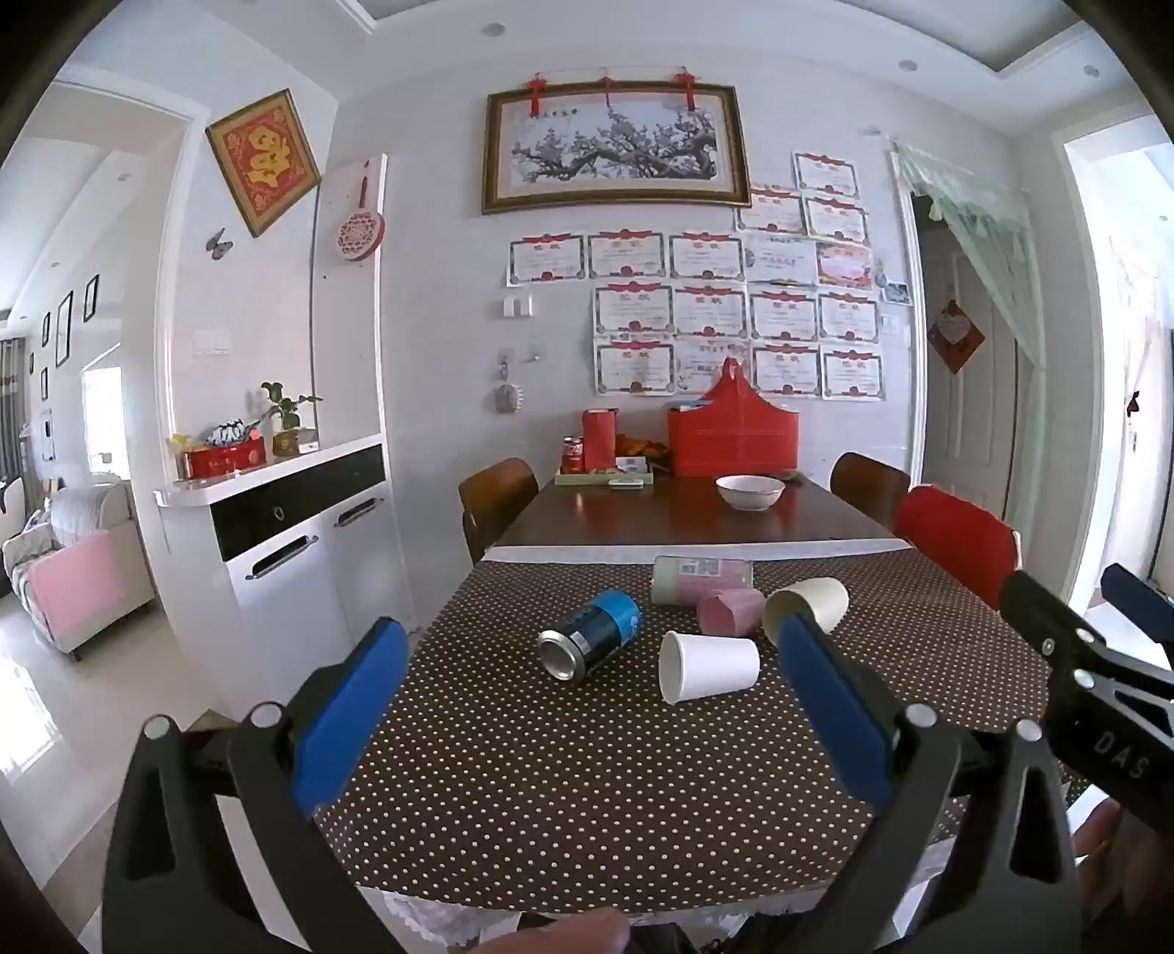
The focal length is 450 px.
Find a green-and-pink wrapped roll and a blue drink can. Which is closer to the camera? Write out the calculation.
Green-and-pink wrapped roll: pixel (701, 578), depth ≈ 56.7 cm
Blue drink can: pixel (591, 643), depth ≈ 44.3 cm
Compare the depths: 44.3 < 56.7
Closer to the camera: blue drink can
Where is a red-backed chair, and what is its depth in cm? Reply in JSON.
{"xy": [954, 540], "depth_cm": 70.9}
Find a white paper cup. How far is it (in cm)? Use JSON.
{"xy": [709, 666], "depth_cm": 38.9}
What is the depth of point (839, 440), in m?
1.502
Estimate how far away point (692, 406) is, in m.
1.392
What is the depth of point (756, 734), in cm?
35.3
